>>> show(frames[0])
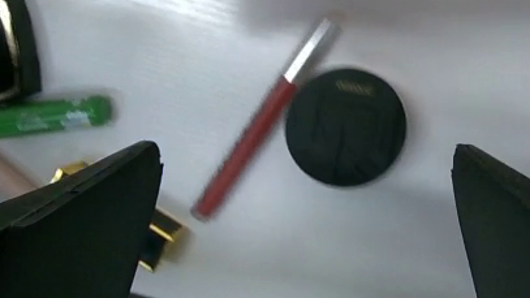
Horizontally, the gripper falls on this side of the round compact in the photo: left
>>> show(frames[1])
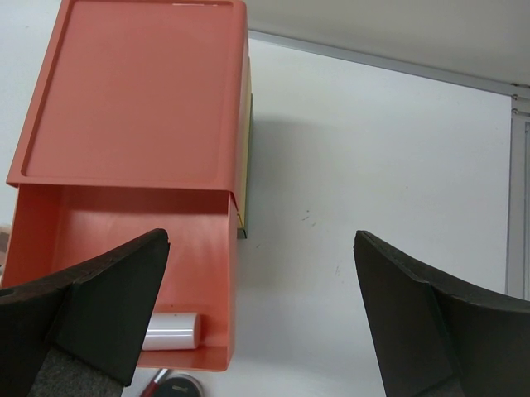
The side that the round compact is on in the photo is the left.
